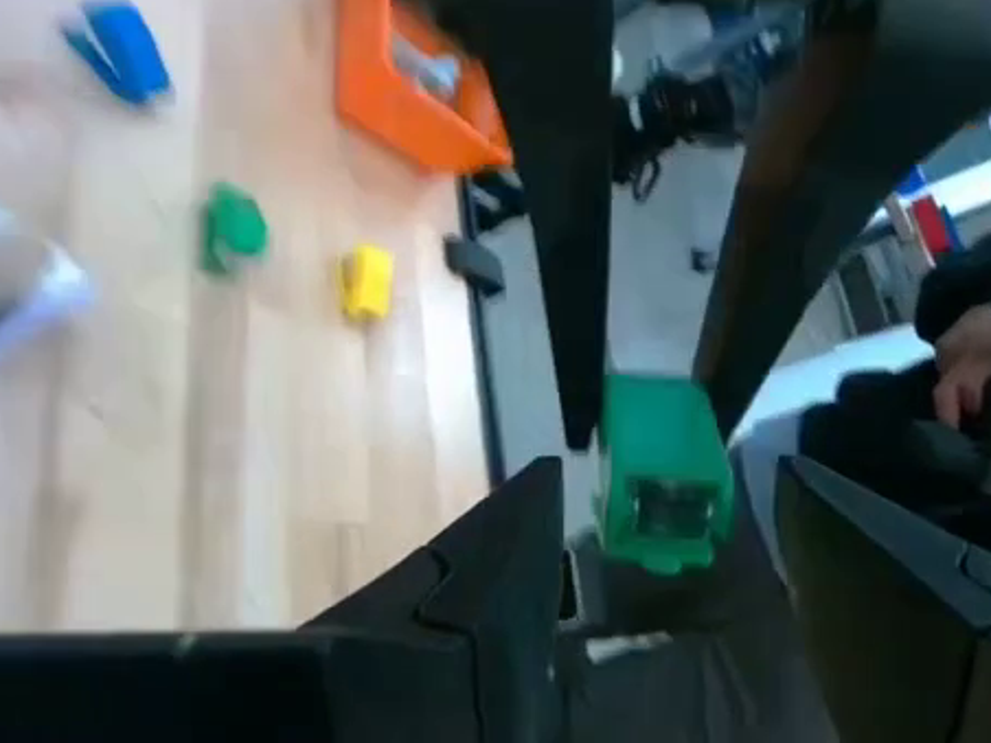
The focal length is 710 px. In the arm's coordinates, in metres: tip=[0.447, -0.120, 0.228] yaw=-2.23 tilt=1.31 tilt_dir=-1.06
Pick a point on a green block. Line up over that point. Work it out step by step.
Green block: pixel (665, 503)
Where the gripper would land: (665, 479)
Gap right in the image ≈ -0.007 m
Gap up in the image ≈ -0.009 m
Image right, in the arm's axes = (cos(yaw), sin(yaw)) = (cos(-2.23), sin(-2.23)) = (-0.612, -0.790)
Image up, in the arm's axes = (-sin(yaw), cos(yaw)) = (0.790, -0.612)
Move = gap right × image right + gap up × image up = -0.007 × (-0.612, -0.790) + (-0.009) × (0.790, -0.612) = (-0.003, 0.011) m
Target = tip + move = (0.447, -0.120) + (-0.003, 0.011) = (0.444, -0.109) m
Distance to move = √((-0.003)² + 0.011²) = 0.011 m
Lined up before moving (within 0.02 m)? 0.011 < 0.02, so yes
